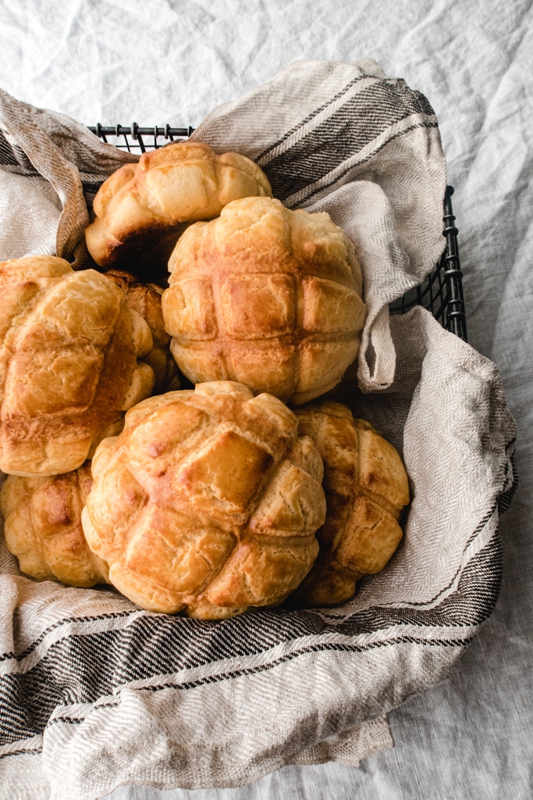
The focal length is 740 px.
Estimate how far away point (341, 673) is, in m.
0.275
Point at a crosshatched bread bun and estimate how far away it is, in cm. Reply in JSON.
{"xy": [206, 501], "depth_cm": 28.2}
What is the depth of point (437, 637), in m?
0.279
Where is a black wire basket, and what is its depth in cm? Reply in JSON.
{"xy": [425, 295], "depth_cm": 41.8}
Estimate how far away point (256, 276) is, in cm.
31.0
